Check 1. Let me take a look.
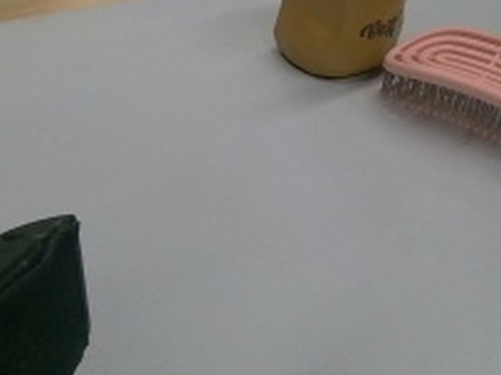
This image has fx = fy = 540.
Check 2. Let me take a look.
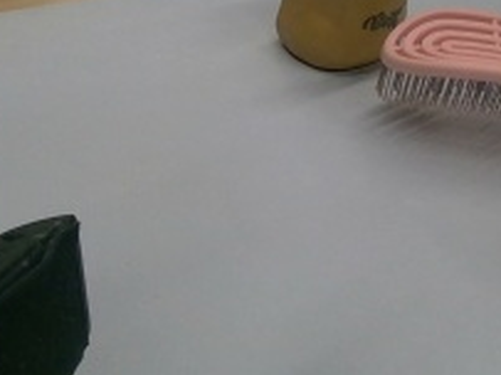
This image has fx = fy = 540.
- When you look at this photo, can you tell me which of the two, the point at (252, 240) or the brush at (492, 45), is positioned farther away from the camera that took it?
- The brush at (492, 45)
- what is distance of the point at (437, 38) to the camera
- 290 mm
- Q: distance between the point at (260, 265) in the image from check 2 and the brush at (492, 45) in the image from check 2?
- 184 mm
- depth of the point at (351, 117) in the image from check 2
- 304 mm
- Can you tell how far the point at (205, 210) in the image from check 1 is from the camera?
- 241 mm
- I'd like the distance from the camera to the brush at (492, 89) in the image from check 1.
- 282 mm
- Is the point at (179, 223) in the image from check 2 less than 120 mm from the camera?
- Nope
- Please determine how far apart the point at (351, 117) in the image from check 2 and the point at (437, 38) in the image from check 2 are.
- 64 mm
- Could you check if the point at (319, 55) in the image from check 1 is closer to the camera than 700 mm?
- Yep
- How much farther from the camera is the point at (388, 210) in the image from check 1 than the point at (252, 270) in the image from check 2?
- 39 mm
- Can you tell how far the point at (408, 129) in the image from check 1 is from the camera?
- 306 mm
